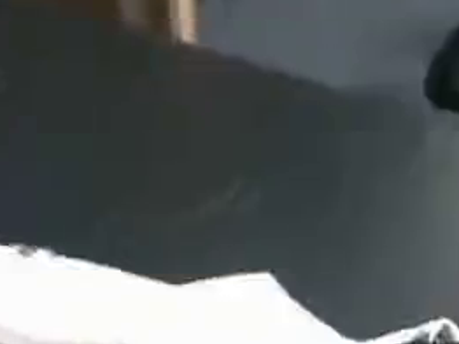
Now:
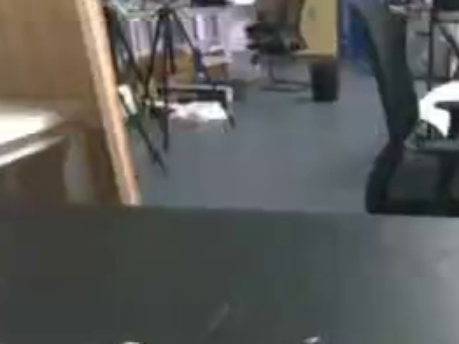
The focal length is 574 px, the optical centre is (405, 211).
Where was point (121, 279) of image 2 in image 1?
[131, 126]
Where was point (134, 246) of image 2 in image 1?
[155, 88]
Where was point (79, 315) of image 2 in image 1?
[74, 158]
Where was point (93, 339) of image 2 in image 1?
[81, 192]
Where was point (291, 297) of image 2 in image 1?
[308, 195]
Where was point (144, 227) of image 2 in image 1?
[172, 67]
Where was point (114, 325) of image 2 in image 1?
[108, 180]
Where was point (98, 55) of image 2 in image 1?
out of view
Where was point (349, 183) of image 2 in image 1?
[414, 57]
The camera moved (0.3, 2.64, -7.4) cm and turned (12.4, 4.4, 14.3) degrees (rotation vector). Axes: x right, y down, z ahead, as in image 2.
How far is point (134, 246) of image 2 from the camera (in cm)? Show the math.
In image 1: (155, 88)
Lens distortion: small
Corrected for the turn = (155, 88) rotated by (-12.4, -4.4, -14.3) degrees = (96, 283)
Shift in x = 96 - 134 = -38 px
Pixels from centre = 96 - 405 = -309 px
Depth = (focal length * move right - pixels from centre * move ahead) / shift = (574 * 0.3 - (-309) * (-7.4)) / (-38) = (172.2 - 2286.6) / (-38) = -2114.4 / (-38) = 55.6 cm
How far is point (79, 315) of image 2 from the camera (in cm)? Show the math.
In image 1: (74, 158)
Lens distortion: small
Corrected for the turn = (74, 158) rotated by (-12.4, -4.4, -14.3) degrees = (18, 378)
Shift in y = 378 - 315 = 63 px
Pixels from centre = 378 - 211 = 167 px
Depth = (focal length * move down - pixels from centre * move ahead) / shift = (574 * 2.64 - 167 * (-7.4)) / 63 = (1515.36 - (-1235.8)) / 63 = 2751.16 / 63 = 43.7 cm
